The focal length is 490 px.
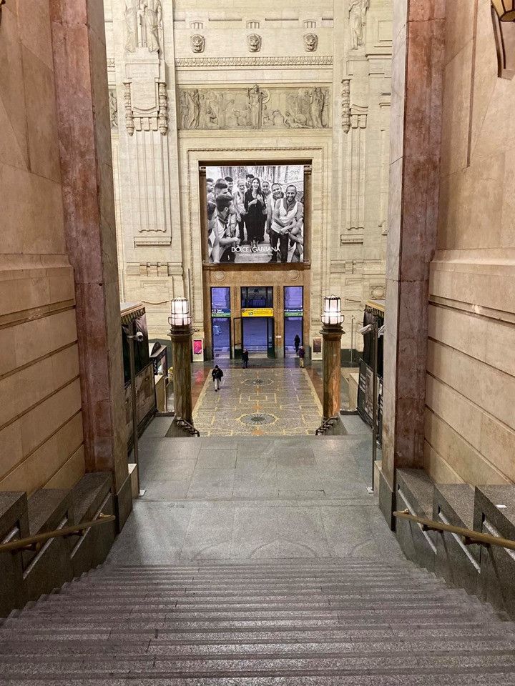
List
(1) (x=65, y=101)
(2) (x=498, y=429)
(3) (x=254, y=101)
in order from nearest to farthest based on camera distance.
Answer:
(2) (x=498, y=429)
(1) (x=65, y=101)
(3) (x=254, y=101)

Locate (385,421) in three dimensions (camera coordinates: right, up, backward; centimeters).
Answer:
(159, -98, -615)

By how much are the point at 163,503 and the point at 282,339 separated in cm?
1702

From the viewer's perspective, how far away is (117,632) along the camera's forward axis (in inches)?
105

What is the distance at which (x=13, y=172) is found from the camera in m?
4.14

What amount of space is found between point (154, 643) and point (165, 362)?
48.2 ft

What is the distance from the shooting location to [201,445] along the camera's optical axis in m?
8.68

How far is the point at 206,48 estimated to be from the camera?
2039 centimetres

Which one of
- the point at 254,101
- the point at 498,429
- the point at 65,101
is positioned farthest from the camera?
the point at 254,101

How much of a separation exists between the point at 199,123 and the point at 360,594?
2090cm

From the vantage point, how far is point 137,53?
19.9m

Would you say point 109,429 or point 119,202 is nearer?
point 109,429

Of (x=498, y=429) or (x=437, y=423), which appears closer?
(x=498, y=429)

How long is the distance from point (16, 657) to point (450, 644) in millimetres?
2073

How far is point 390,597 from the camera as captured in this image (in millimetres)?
3434

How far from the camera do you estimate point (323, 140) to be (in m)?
21.2

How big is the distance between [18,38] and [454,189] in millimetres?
4277

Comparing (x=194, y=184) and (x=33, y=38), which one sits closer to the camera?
(x=33, y=38)

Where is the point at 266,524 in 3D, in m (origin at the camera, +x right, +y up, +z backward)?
(0.11, -2.19, -5.99)

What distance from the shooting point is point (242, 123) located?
21.0m

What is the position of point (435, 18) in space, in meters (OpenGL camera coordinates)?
(1.87, 3.41, -5.20)

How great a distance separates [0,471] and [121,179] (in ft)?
63.8

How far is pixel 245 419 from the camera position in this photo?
14414 millimetres
